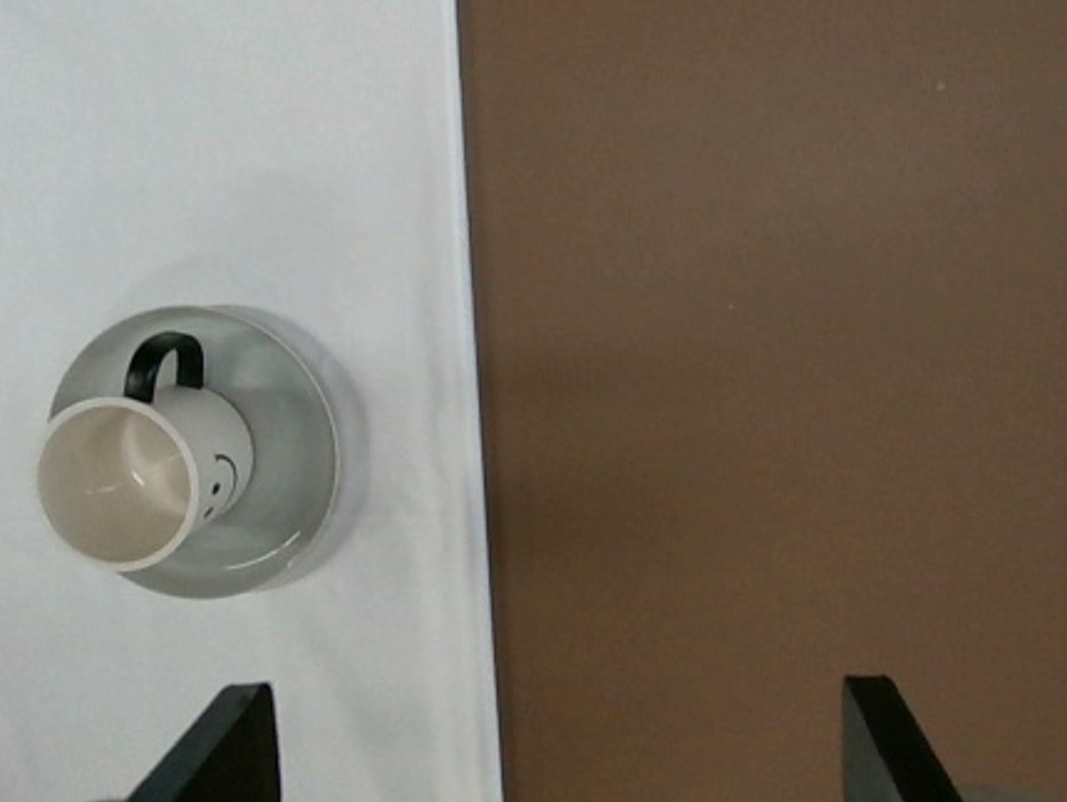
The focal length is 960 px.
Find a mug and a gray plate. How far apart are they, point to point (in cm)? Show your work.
Mug: pixel (147, 465), depth: about 61.1 cm
Gray plate: pixel (266, 530), depth: about 61.0 cm
Gap in the image plane: about 8.7 cm
Depth gap = 61.1 - 61.0 = 0.1 cm
Distance = sqrt(gap in the image plane^2 + depth gap^2) = sqrt(8.7^2 + 0.1^2) = 8.7 cm
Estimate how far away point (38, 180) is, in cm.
59.4
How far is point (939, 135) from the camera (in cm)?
56.0
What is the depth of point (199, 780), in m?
0.12
